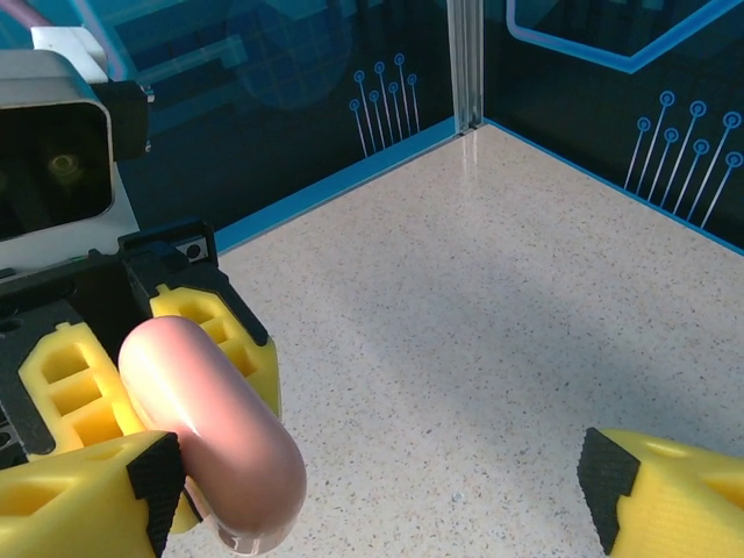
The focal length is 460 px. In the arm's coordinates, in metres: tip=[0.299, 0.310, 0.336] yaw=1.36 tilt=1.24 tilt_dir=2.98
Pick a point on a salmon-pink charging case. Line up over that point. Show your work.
Salmon-pink charging case: at (247, 483)
Where the gripper would land: below the picture
Offset right in the picture ≈ -0.026 m
Offset up in the picture ≈ -0.006 m (measured parallel to the ground, though from here the point appears above the landing spot)
Picture right, in the arm's axes = (cos(yaw), sin(yaw)) = (cos(1.36), sin(1.36)) = (0.209, 0.978)
Picture up, in the arm's axes = (-sin(yaw), cos(yaw)) = (-0.978, 0.209)
Move = offset right × picture right + offset up × picture up = -0.026 × (0.209, 0.978) + (-0.006) × (-0.978, 0.209) = (0.000, -0.027) m
Target = tip + move = (0.299, 0.310) + (0.000, -0.027) = (0.299, 0.283) m
Distance to move = √(0.000² + (-0.027)²) = 0.027 m
Lined up before moving (within 0.02 m)? 0.027 ≥ 0.02, so no
